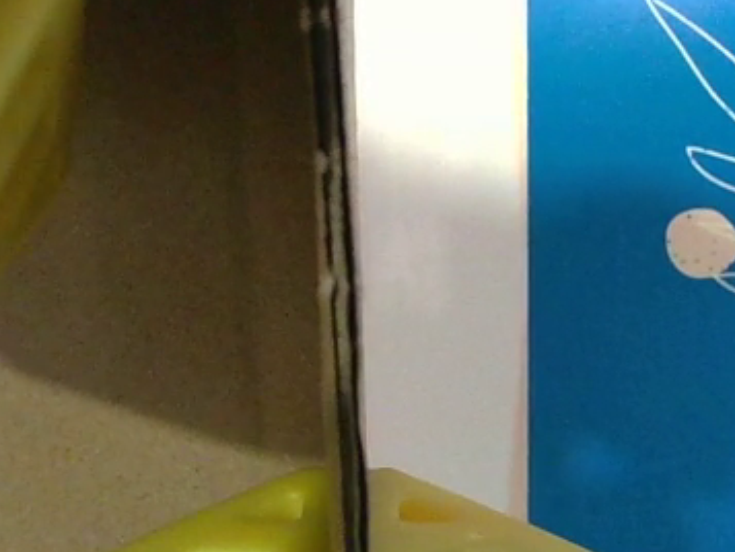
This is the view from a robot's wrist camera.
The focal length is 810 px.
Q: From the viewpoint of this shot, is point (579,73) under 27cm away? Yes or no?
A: No
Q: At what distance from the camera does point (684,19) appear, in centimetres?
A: Approximately 40.4cm.
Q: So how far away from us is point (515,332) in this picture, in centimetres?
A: It's 45.7cm away.
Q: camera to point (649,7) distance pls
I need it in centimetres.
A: Point (649,7) sits about 40.8cm away.
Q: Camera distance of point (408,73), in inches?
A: It's 17.8in away.
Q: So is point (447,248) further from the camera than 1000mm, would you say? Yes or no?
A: No
